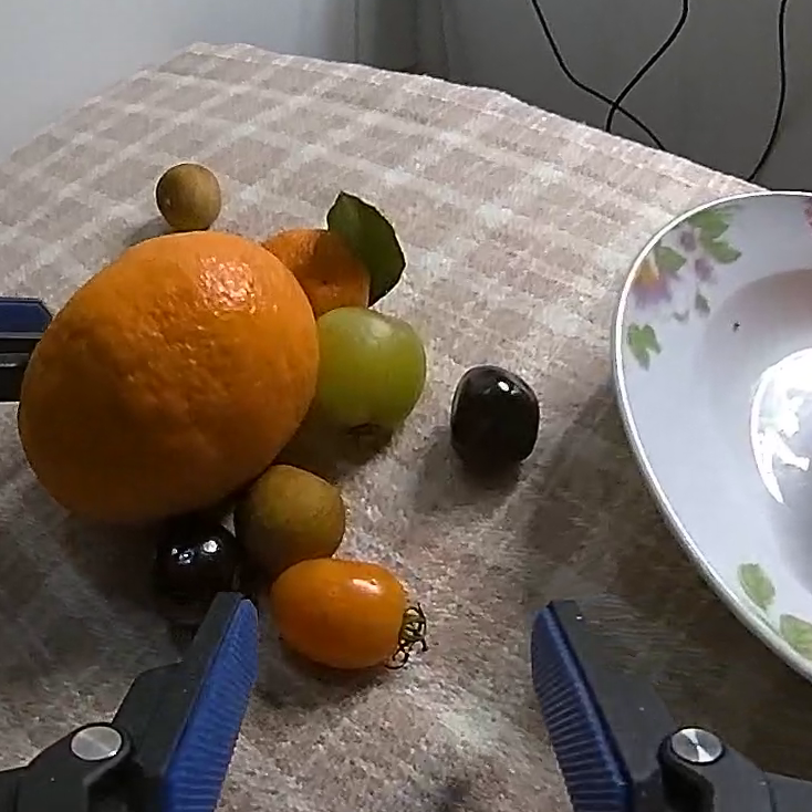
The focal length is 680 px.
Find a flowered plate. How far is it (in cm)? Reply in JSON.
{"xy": [804, 405], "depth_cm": 17.0}
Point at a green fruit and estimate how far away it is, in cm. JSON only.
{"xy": [371, 366], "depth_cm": 16.9}
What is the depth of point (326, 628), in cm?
13.3
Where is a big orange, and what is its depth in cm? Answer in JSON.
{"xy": [173, 378], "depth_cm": 12.3}
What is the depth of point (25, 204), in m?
0.294
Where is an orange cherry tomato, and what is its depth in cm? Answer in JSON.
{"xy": [337, 615], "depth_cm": 13.3}
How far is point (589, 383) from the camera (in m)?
0.190
